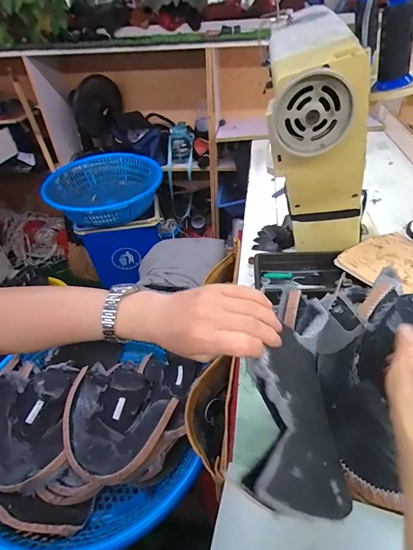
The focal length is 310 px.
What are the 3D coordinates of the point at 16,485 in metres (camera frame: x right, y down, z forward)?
(-0.356, 0.395, 0.574)

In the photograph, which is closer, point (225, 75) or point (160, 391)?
point (160, 391)

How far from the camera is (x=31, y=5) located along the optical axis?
1.35 metres

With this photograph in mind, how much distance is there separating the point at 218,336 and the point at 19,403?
61.0 cm

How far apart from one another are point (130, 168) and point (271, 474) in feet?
5.46

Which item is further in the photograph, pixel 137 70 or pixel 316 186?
pixel 137 70

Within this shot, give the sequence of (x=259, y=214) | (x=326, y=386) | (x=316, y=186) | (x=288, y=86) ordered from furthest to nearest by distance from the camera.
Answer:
(x=259, y=214)
(x=316, y=186)
(x=288, y=86)
(x=326, y=386)

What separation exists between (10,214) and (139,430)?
2158 mm

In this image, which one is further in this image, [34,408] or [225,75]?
[225,75]

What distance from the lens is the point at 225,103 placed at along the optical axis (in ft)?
5.42

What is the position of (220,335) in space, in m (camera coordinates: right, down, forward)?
(0.011, 0.049, 0.249)

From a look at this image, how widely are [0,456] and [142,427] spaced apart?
267mm

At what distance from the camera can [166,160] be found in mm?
1632

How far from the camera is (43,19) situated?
141.4cm

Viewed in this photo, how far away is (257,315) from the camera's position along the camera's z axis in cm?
27.1

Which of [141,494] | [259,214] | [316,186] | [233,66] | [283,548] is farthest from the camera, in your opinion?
[233,66]

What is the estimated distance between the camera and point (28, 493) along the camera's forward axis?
0.58 meters

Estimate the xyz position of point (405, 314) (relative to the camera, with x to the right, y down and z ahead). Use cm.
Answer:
(24.4, 4.8, 37.6)

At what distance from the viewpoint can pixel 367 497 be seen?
334 mm

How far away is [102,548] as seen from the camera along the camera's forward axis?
0.48 m

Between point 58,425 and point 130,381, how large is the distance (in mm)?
167

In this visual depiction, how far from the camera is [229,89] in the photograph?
1.58 metres

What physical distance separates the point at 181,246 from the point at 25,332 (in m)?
0.98
